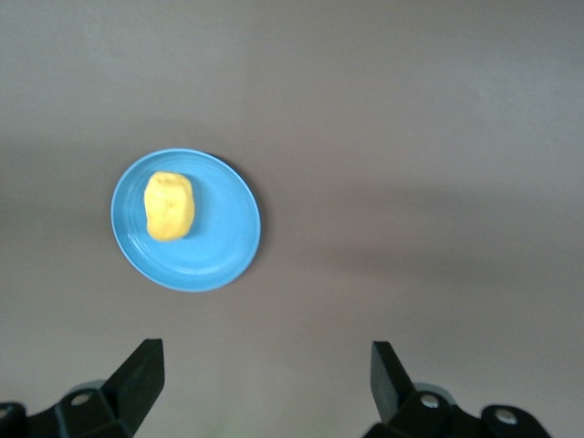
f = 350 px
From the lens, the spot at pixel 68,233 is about 497 mm away.
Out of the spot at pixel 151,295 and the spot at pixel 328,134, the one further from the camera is the spot at pixel 151,295.
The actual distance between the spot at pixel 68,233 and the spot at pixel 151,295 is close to 144 mm.
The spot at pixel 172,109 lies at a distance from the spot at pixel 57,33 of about 158 mm.
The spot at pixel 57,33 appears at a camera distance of 422 mm.
